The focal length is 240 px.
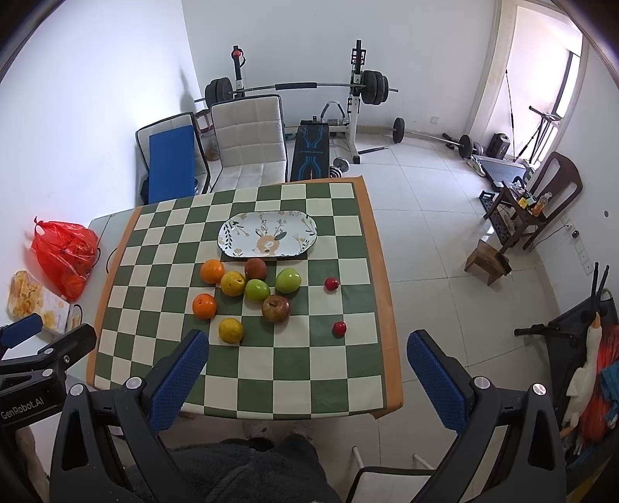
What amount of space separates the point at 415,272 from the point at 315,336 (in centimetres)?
110.5

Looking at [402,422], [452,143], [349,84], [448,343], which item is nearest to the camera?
[402,422]

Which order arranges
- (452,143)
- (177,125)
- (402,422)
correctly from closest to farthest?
(402,422), (177,125), (452,143)

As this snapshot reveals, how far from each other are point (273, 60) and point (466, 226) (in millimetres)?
2160

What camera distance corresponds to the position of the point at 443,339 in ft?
3.780

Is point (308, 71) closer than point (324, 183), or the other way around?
point (324, 183)

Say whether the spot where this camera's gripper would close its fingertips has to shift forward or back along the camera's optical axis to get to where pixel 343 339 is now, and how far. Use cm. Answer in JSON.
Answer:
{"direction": "forward", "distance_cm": 37.4}

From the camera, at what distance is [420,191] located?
1776 millimetres

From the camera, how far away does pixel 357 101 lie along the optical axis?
5.602 feet

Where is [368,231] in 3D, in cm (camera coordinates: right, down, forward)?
(17.3, -8.6, 65.4)

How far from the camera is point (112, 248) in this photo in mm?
659

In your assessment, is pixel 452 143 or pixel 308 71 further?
pixel 452 143

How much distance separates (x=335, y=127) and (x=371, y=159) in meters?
0.488

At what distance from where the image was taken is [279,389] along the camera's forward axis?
0.450 meters

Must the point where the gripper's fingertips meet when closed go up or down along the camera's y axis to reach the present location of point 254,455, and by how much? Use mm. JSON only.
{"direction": "down", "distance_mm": 289}

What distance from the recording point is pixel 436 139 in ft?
7.487

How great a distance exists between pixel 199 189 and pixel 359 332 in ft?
3.872

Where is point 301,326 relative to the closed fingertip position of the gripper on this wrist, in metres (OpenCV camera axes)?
(-0.013, 0.106, 0.393)

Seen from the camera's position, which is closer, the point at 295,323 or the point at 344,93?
the point at 295,323

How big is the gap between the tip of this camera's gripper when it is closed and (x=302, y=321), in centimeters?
41.0

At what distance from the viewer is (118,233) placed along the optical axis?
69.4cm

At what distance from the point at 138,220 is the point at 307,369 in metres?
0.776

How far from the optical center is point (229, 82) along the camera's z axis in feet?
4.938

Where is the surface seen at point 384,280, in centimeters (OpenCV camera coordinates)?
(19.5, 4.4, 57.5)

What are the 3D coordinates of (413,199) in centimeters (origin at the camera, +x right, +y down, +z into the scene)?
(84.8, -50.3, 172.4)

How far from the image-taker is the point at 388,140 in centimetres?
222.2

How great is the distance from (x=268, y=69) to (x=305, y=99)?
485 mm
